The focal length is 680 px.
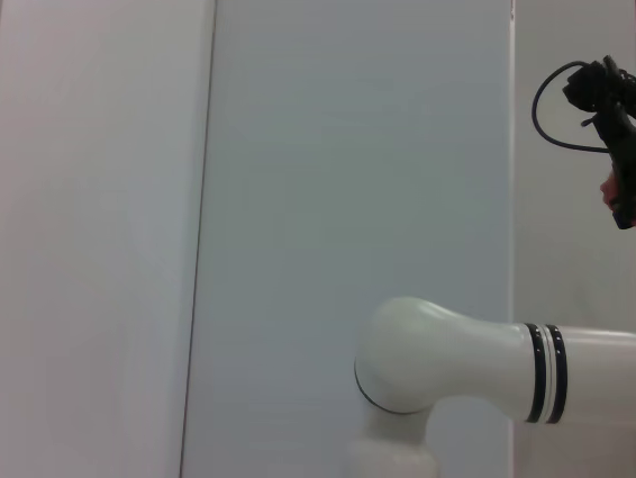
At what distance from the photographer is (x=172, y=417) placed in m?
0.783

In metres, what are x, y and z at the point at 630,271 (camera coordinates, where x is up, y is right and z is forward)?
(-0.075, 0.723, 1.602)

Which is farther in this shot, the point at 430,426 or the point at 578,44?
the point at 578,44

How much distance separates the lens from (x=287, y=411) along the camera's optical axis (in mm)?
783

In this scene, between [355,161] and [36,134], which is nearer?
[36,134]

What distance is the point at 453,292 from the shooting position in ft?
2.481

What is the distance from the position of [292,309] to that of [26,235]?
33.2 centimetres

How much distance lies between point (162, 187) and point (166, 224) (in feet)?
0.137

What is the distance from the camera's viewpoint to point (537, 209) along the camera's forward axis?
5.497 feet

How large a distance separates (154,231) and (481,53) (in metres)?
0.420

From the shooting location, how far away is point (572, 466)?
62.37 inches

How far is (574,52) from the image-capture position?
67.27 inches

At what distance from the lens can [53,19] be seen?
1.877ft

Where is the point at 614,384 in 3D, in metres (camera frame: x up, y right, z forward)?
(-0.103, 0.209, 0.491)

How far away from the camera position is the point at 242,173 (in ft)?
2.730

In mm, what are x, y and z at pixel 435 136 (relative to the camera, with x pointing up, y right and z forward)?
(117, 134, 784)

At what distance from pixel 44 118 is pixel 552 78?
4.670 feet

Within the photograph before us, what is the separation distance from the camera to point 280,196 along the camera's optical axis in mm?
816

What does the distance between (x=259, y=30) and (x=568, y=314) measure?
1.104 meters

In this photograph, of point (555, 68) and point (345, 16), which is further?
point (555, 68)

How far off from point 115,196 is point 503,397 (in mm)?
401

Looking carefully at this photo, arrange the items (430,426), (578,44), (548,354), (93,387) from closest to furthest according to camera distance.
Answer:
(548,354), (93,387), (430,426), (578,44)

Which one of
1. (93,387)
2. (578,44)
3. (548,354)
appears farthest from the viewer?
(578,44)
